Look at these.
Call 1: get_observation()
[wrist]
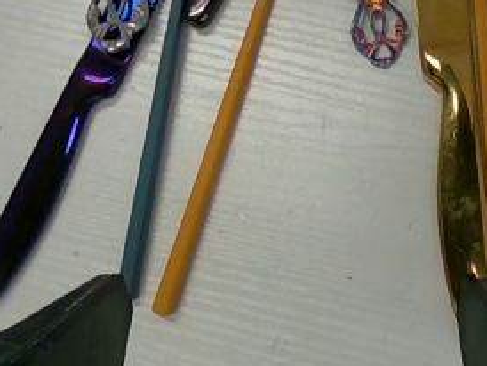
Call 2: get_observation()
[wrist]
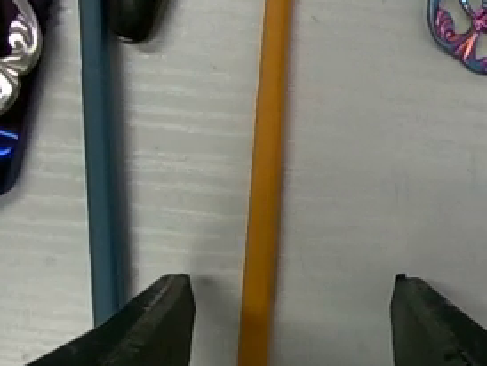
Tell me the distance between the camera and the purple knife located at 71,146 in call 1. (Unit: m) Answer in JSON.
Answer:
{"result_m": 0.277}
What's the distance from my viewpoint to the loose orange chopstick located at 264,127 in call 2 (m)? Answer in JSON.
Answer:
{"result_m": 0.147}
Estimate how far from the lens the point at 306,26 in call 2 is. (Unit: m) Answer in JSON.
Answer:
{"result_m": 0.144}
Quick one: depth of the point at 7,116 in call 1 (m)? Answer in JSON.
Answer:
{"result_m": 0.289}
